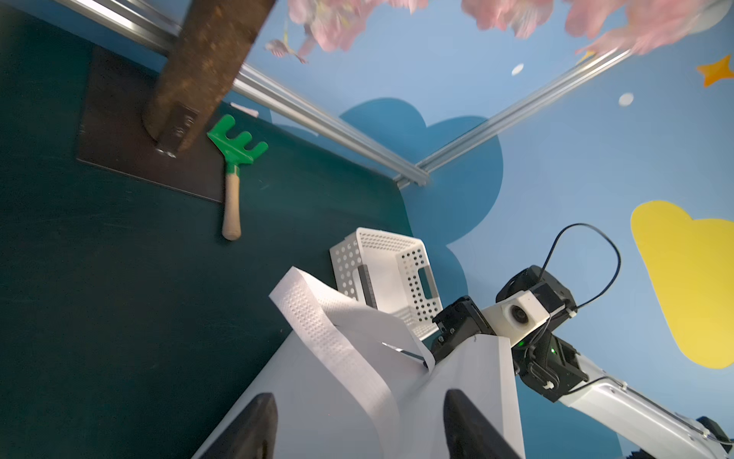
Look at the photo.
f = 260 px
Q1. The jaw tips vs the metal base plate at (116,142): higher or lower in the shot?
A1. lower

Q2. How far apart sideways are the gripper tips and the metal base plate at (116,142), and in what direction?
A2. 25.7 centimeters to the left

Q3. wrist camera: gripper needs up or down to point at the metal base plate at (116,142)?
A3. up

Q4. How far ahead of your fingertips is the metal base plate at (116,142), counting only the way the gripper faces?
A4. 22.2 centimeters

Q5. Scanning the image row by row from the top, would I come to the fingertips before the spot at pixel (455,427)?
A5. yes

